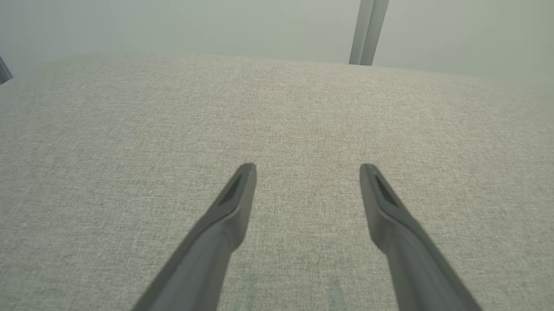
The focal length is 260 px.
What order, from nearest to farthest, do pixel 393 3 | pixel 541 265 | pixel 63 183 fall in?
pixel 541 265
pixel 63 183
pixel 393 3

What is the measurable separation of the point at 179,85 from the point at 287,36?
1.447ft

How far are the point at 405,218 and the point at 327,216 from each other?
0.10 m

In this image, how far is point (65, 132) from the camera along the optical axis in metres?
0.24

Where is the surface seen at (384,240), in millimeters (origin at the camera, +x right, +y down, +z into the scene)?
(34, 27, 79)

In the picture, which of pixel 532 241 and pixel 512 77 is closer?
pixel 532 241

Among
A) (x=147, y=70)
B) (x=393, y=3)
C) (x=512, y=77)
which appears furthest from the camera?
(x=512, y=77)

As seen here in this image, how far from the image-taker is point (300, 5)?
60.7 centimetres

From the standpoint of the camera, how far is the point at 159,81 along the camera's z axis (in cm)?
30.8

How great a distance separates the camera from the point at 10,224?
6.70 inches

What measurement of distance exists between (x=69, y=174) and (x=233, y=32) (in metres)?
0.56

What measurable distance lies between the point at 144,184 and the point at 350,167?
15.5 centimetres

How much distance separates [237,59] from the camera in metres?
0.38

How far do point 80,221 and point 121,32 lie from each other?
670mm

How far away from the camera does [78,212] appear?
176 mm

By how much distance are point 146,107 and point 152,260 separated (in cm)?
16.6

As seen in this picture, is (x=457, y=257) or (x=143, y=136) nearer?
(x=457, y=257)

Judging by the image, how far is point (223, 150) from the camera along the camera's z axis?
0.22m

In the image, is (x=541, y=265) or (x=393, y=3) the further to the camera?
(x=393, y=3)

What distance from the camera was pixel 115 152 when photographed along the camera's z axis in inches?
8.52

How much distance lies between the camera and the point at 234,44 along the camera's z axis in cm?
67.8

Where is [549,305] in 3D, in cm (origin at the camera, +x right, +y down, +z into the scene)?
(16.0, 8.9, 13.0)

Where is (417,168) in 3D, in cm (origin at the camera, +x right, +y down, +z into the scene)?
(11.6, 1.1, 20.5)
